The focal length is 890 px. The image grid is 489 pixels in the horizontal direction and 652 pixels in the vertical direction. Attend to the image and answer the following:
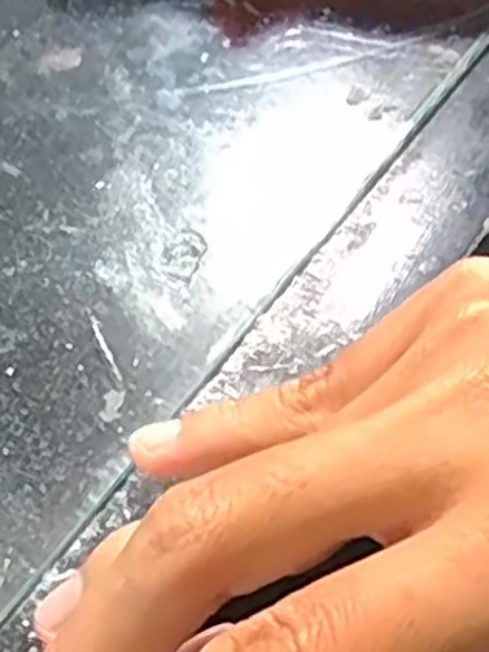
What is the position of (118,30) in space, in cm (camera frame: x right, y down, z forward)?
(-3.6, -8.4, 25.6)

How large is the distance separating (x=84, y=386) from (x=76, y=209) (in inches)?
1.95

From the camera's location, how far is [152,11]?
0.848 ft

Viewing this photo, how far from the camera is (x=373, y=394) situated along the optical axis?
0.14 meters

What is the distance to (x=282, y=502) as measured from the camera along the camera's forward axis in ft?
0.40

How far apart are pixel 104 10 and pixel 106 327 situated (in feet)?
0.33

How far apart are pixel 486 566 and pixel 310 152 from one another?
15.0cm

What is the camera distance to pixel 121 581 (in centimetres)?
12.3

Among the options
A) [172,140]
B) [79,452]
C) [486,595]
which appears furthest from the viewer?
[172,140]

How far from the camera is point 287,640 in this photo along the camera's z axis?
0.11 m

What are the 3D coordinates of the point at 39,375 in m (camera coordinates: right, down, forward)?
(-0.049, 0.012, 0.211)

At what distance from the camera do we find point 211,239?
0.751 ft

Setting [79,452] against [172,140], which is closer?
[79,452]

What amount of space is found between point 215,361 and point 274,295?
0.02 m

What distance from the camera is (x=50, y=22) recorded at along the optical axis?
0.850 ft

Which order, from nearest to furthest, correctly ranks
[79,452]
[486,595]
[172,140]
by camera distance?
[486,595] → [79,452] → [172,140]

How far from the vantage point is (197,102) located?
24.6 cm

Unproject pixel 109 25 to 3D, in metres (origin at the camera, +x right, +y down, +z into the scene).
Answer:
(-0.039, -0.086, 0.257)

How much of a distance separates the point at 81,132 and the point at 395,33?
92 mm

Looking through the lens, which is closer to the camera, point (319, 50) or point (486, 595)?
point (486, 595)

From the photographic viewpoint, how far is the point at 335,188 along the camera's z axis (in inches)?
9.22

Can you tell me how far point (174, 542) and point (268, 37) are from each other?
0.17m

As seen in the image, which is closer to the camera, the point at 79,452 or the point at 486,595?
the point at 486,595
